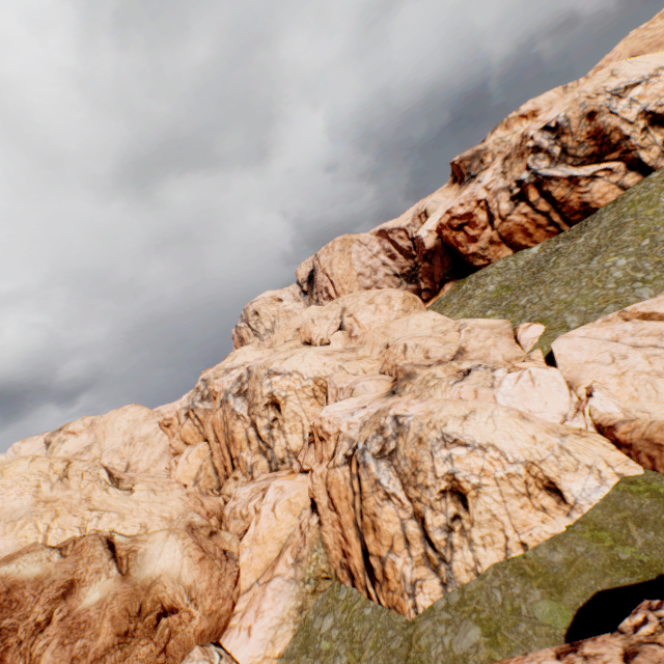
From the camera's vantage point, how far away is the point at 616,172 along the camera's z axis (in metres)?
39.1

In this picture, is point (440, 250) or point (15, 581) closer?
point (15, 581)

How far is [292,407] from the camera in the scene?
38625mm

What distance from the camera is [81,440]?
7388cm

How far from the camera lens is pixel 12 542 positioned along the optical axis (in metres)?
21.6

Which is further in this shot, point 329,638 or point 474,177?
point 474,177

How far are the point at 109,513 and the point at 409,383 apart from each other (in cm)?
2533

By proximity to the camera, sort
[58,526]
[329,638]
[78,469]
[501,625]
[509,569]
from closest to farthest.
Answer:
[501,625] → [509,569] → [329,638] → [58,526] → [78,469]

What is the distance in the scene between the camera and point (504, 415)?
18.7 meters

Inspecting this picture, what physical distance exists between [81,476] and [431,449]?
26.2m

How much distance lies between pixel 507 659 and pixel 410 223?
261 feet

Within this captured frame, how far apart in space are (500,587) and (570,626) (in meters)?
3.06

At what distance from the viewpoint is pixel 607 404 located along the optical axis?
1861cm

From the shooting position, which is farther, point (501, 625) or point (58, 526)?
point (58, 526)

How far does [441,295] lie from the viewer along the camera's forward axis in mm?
61375

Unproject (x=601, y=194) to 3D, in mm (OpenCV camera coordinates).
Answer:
(32514, -16601, 40094)

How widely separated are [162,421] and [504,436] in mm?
58824

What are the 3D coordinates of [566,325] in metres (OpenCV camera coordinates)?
(19.32, -0.55, 27.30)

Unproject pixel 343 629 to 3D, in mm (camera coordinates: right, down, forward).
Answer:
(643, 16018, 17891)

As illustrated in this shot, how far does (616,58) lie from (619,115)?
26266mm

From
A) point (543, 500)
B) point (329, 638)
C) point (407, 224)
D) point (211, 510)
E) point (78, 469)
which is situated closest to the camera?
point (543, 500)

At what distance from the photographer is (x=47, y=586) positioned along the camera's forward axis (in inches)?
641

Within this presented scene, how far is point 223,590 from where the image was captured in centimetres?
2195
